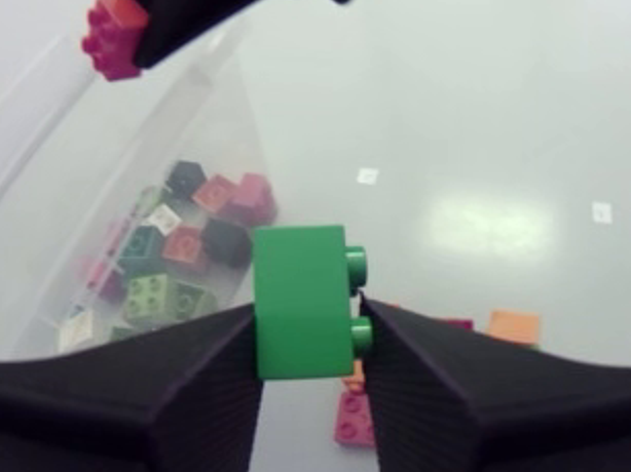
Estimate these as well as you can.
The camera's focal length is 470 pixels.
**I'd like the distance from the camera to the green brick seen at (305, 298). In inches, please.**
3.5 in or so.

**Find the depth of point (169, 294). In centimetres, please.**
26.3 cm or so.

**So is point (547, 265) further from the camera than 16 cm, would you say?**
yes

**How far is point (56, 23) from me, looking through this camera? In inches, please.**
21.4 in or so.

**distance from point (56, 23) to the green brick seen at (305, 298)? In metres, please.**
Straight line: 0.662 m.

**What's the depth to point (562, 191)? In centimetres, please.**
I'd say 32.9 cm.

